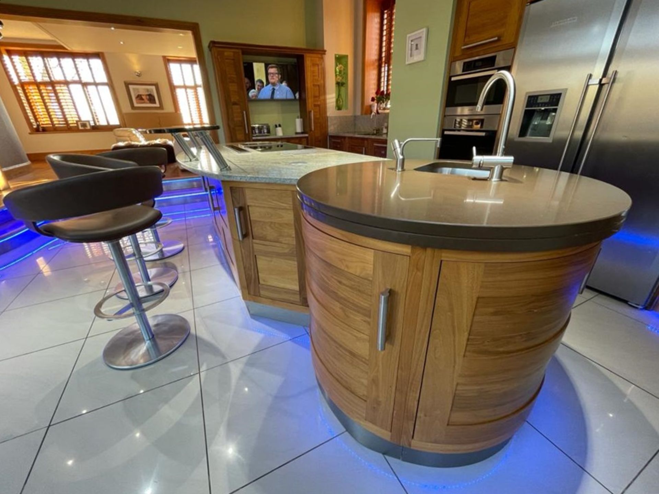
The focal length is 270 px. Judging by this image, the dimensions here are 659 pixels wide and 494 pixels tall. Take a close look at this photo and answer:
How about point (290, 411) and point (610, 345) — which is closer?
point (290, 411)

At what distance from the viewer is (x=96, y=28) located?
5387mm

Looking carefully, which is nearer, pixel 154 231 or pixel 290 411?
pixel 290 411

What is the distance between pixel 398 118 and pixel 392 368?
3.16 meters

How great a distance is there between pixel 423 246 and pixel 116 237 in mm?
1404

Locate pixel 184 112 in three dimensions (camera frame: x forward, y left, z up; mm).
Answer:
(9648, 5109, 4769)

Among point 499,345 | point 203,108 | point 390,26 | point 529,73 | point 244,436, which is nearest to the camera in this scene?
point 499,345

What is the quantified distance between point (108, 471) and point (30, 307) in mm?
1715

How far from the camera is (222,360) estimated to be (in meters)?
1.52

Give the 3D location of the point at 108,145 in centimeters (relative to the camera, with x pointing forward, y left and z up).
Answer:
(888, 717, 330)

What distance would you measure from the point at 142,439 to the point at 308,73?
5.58 meters

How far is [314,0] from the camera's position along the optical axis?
4957 mm

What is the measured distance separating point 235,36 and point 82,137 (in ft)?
23.3

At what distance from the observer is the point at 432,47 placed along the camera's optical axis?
2650mm

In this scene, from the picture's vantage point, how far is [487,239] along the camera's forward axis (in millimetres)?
584

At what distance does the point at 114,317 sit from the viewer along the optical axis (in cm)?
150

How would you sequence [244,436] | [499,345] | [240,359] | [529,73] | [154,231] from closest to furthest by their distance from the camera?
[499,345] → [244,436] → [240,359] → [529,73] → [154,231]

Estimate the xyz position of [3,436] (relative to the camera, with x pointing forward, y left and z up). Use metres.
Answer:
(1.16, 1.38, -0.80)

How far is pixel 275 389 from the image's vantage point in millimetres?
1348

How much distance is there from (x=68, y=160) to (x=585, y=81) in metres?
3.34

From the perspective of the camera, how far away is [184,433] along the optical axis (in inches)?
45.5

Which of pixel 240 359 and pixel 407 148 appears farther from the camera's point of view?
pixel 407 148

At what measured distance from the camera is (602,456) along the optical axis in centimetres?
104
